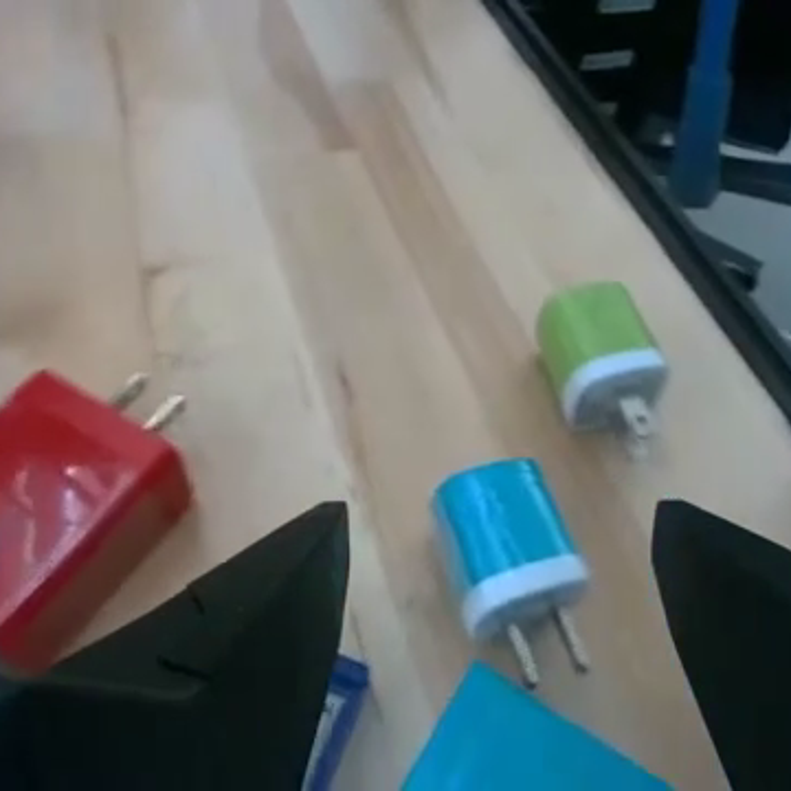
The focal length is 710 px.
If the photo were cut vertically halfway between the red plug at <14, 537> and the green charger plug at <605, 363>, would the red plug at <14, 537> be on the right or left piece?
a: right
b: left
b
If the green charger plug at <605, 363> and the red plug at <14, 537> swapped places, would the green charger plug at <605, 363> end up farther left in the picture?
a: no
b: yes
b
